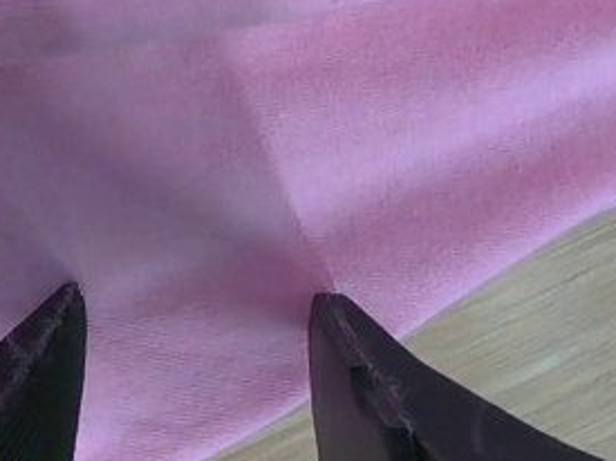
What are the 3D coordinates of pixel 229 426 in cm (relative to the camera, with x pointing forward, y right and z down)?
(17.1, -1.5, 3.8)

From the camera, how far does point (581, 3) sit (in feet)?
0.472

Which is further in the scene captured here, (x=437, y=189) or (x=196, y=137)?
(x=437, y=189)

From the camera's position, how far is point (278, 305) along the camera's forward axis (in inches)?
6.29

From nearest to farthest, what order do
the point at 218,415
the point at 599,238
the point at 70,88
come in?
the point at 70,88, the point at 218,415, the point at 599,238

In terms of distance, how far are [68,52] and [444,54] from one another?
0.059 meters

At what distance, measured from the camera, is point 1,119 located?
12.4 cm

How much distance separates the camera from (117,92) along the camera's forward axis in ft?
0.416

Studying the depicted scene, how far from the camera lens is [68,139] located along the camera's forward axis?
0.422 feet

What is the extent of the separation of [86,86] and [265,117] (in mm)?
28

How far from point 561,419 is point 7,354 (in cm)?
15.7

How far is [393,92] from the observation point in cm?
14.1

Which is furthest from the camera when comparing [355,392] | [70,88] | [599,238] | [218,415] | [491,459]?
[599,238]

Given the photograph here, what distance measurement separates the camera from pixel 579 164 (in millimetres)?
161

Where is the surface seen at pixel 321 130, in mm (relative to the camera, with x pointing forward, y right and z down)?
(141, 2, -16)

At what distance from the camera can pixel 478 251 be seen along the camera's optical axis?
16.2 cm

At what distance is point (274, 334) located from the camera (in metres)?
0.163

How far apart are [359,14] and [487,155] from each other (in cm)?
3.7

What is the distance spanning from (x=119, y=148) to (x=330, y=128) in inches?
1.33

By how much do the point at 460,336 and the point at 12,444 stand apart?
12.2cm

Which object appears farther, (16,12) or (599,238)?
(599,238)

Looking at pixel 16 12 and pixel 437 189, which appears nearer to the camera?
pixel 16 12

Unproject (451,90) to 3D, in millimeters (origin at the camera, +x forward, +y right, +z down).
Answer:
(144, 23, -23)
